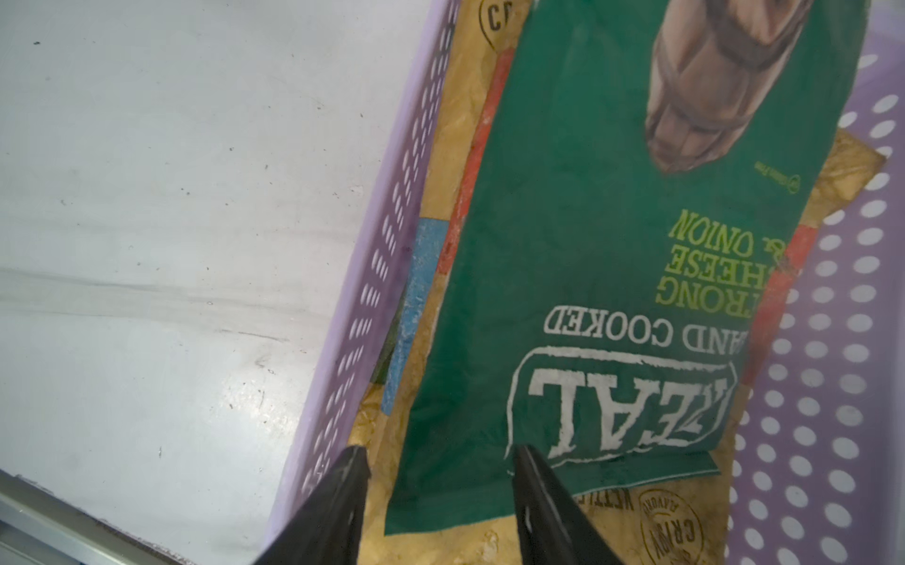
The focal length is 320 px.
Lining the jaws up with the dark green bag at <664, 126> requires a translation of 0.08 m to the right and 0.08 m up.
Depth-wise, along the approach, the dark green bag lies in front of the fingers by 0.06 m.
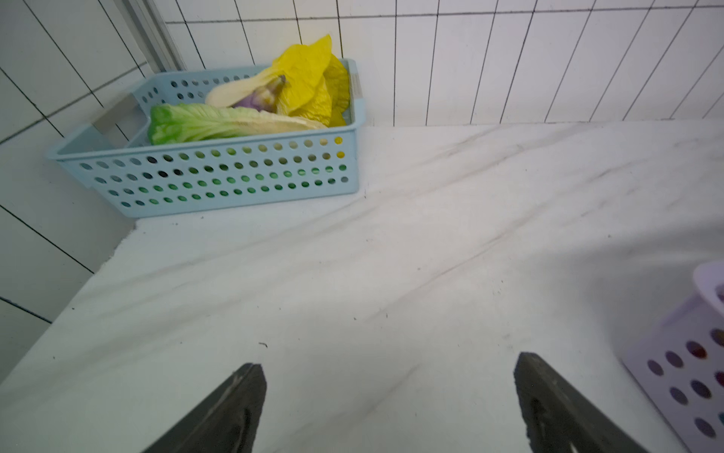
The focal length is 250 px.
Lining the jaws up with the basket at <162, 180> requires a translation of 0.21 m to the left and 0.01 m up.
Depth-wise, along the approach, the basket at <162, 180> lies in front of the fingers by 0.18 m.
